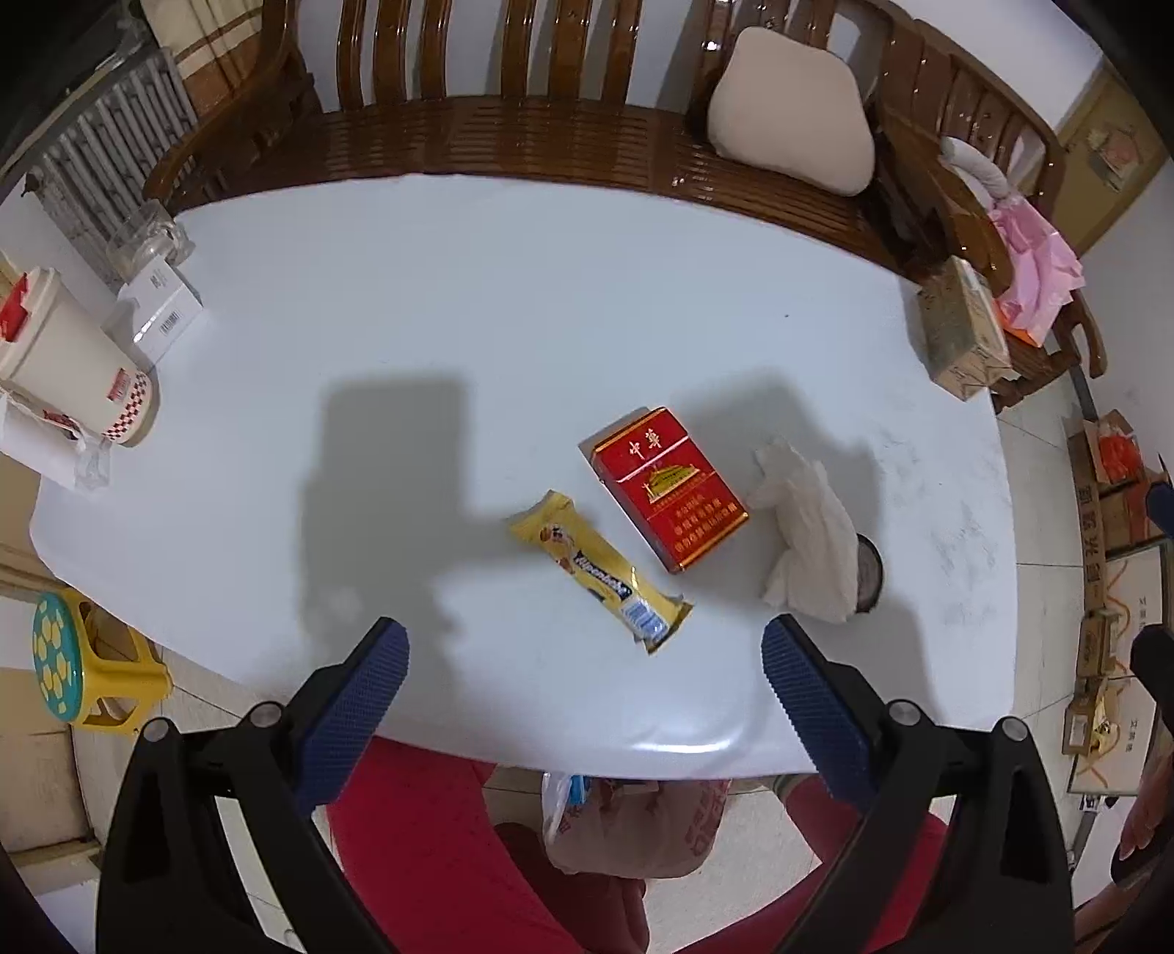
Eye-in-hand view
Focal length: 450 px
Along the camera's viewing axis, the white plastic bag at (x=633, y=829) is 0.55m out.
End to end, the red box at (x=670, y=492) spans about 0.09m.
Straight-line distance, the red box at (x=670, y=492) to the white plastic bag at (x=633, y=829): 0.59m.
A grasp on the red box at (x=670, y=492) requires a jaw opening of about 0.06m.
